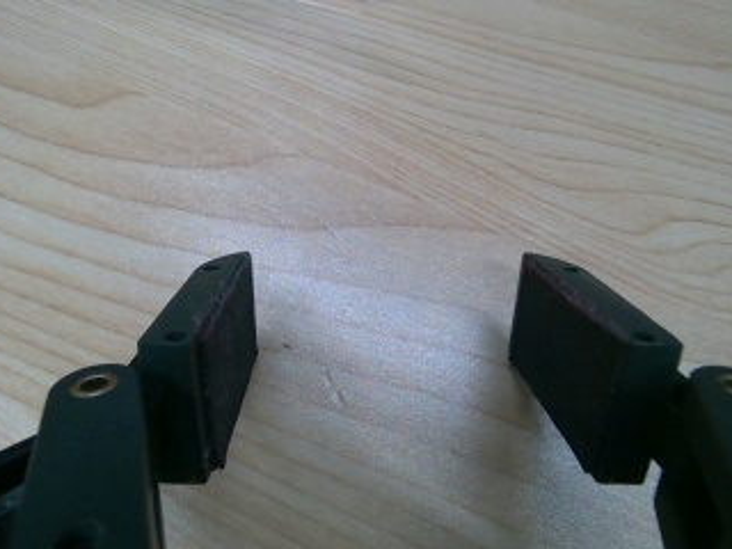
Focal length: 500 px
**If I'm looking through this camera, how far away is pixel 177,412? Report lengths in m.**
The depth of pixel 177,412 is 0.066 m.

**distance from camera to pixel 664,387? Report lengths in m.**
Along the camera's viewing axis, pixel 664,387 is 0.069 m out.

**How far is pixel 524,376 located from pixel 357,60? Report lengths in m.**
A string stretched from pixel 524,376 to pixel 357,60 would measure 0.108 m.

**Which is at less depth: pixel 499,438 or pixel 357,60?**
Checking pixel 499,438 against pixel 357,60, the one with less depth is pixel 499,438.

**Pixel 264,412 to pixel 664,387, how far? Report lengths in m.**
The vector from pixel 264,412 to pixel 664,387 has a length of 0.072 m.

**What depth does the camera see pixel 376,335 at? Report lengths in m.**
The distance from the camera to pixel 376,335 is 0.112 m.

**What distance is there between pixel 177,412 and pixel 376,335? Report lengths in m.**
Straight-line distance, pixel 177,412 to pixel 376,335: 0.054 m.

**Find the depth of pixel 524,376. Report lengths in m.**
The camera sees pixel 524,376 at a depth of 0.107 m.

